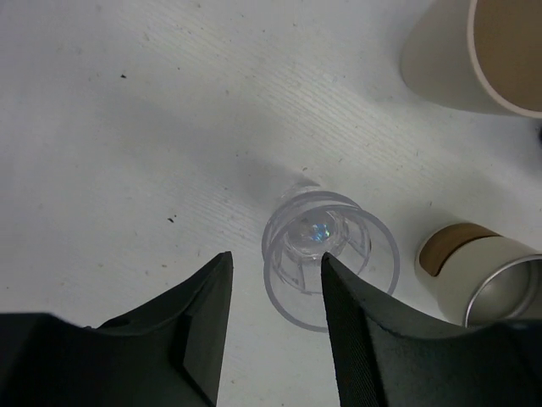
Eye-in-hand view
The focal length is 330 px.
Prompt: How far is pixel x=522, y=291 from me, looking through this camera, in cm?
Response: I'd estimate 23.6 cm.

Prompt: Who's farther from the camera here, pixel x=77, y=210 or the small tan-lined cup at pixel x=461, y=255?
Response: Pixel x=77, y=210, it's more distant.

Prompt: distance from camera to pixel x=268, y=102, in cm?
Response: It's roughly 23.2 cm from the lens.

Prompt: The small tan-lined cup at pixel x=461, y=255 and pixel x=338, y=34: distance, in cm?
Response: Around 16.7 cm, point to point.

Prompt: Depth reading at pixel x=338, y=34, in cm?
Response: Estimated at 22.2 cm.

Prompt: Pixel x=286, y=160 — depth, in cm?
Response: Approximately 24.4 cm.

Prompt: What is the Euclidean distance between pixel x=522, y=291 and pixel x=364, y=52, in cm?
Response: They're about 20.2 cm apart.

Prompt: What's the distance to pixel x=390, y=80 from the camera position, in cm?
Response: I'd say 23.1 cm.

